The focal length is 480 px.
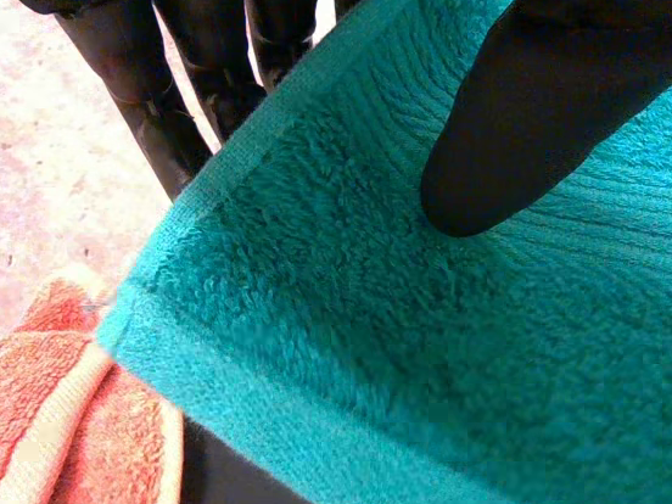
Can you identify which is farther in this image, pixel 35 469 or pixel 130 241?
pixel 130 241

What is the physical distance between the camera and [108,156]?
0.509 m

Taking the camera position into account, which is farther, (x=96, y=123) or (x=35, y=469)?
(x=96, y=123)

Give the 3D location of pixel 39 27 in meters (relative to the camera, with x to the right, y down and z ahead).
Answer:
(-0.287, -0.218, 0.468)

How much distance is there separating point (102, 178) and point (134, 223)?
56 mm

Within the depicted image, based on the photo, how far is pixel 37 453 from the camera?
0.524 feet

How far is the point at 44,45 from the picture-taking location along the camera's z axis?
47.2 cm

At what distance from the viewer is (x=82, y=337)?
22.2 centimetres

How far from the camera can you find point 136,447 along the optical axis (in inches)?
6.70

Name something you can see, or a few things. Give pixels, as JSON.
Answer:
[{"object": "green towel", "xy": [363, 356]}]

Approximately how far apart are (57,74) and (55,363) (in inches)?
15.45

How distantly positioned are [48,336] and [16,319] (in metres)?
0.324

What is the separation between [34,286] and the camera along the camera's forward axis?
484 millimetres

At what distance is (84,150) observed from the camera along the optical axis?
0.496 metres

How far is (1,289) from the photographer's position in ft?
1.541

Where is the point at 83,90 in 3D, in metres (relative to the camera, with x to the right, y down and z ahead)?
(-0.257, -0.164, 0.492)

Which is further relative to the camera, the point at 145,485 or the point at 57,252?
the point at 57,252
